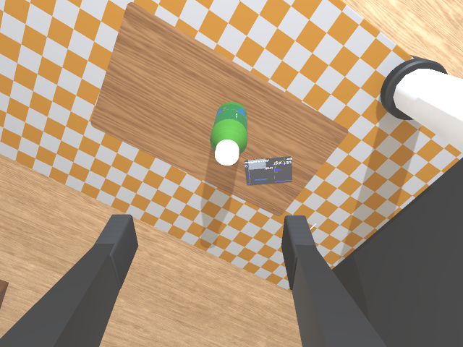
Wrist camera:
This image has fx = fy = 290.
Is the gripper pointing at the bottle tightly enough, meaning within 2 cm? Answer: No
How far in front of the tool tip does the card sit along the approach axis, ignoring sideways offset? Round it. Answer: Roughly 37 cm ahead of the tips.
How far are the fingers' ends from point (383, 80)? Round it. Answer: The gap is 43 cm.
How far the fingers are from point (219, 50)? Round it. Answer: Roughly 37 cm.
Is the gripper to the left of the card in the image? Answer: Yes
With 40 cm more along my pointing direction, would I still be short of the bottle? Answer: No
